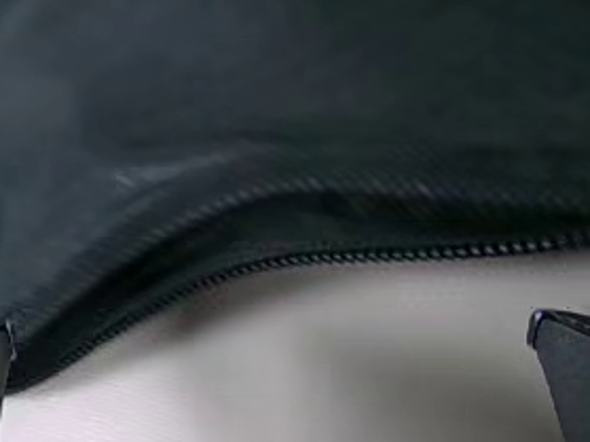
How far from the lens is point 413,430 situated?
11.9cm

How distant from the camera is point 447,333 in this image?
0.121 m

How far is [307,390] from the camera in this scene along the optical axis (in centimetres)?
13.1

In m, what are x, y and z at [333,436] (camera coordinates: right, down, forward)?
(0.006, 0.033, 0.126)

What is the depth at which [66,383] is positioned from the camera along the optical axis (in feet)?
0.504

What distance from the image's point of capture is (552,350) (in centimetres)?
10.2

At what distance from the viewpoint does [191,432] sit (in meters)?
0.139

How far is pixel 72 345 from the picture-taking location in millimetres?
146

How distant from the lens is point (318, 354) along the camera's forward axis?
5.17 inches

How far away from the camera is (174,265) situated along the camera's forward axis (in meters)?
0.134
